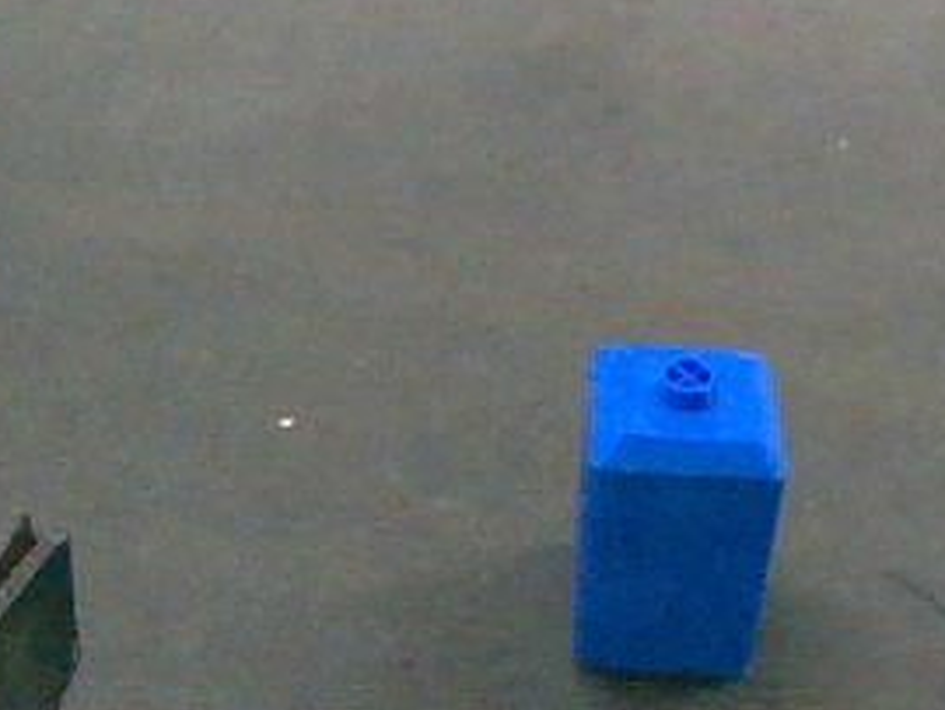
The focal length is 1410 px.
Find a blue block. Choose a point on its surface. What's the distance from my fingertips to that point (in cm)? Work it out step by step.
Where the fingertips would meet: pixel (669, 534), depth ≈ 10.0 cm
Blue block: pixel (680, 487), depth ≈ 31.7 cm
Forward = object depth - fingertip depth = 31.7 - 10.0 = 21.7 cm
Right of the fingertips ≈ 2.1 cm
Down from the fingertips ≈ 3.9 cm
Distance = √(forward² + right² + down²) = √(21.7² + 2.1² + 3.9²) = 22.1 cm
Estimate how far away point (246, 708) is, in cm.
33.6
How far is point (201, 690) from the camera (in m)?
0.340
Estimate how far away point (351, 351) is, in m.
0.460
